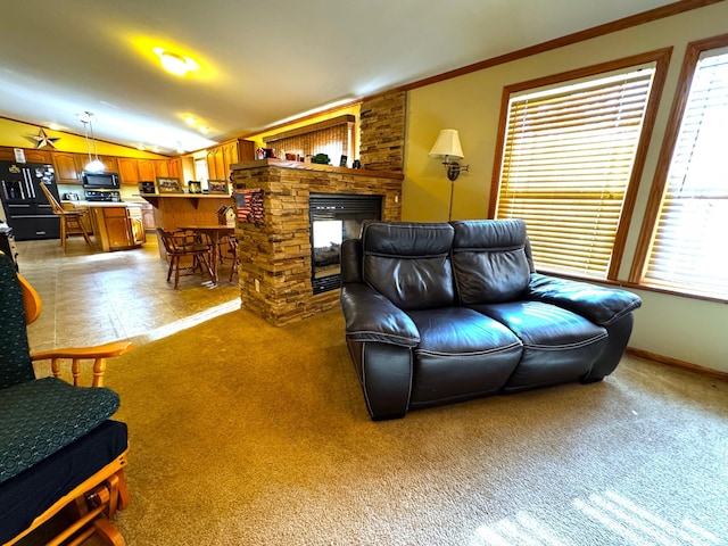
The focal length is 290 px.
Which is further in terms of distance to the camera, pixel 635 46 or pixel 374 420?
pixel 635 46

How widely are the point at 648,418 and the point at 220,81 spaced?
4.99 m

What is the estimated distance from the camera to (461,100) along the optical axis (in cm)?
297

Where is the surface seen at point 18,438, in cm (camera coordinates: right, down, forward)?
(-93, 45, 79)

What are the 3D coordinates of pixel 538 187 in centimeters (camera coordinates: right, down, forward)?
(157, -77, 265)

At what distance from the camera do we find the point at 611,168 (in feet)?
7.49

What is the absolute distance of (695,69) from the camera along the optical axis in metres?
1.88

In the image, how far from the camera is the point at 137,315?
289 cm

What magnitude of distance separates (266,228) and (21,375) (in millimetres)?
1701

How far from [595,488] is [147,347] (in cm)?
288

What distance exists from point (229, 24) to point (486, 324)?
3152 mm

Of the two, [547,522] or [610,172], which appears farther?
[610,172]

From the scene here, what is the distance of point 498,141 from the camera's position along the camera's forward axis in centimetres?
278

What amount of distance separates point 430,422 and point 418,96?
3288mm

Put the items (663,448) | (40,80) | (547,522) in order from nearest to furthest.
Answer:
(547,522), (663,448), (40,80)

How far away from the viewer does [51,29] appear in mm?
3014

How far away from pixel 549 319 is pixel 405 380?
0.95 metres

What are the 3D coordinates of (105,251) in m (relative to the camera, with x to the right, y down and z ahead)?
(-5.21, -0.42, 5.92)

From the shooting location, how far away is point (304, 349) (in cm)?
230

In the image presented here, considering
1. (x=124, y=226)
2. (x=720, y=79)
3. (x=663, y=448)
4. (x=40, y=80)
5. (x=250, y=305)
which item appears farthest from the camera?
(x=124, y=226)

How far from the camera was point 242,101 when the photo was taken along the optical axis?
4.12m

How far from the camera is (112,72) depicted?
382 centimetres

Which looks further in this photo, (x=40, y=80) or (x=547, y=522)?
(x=40, y=80)
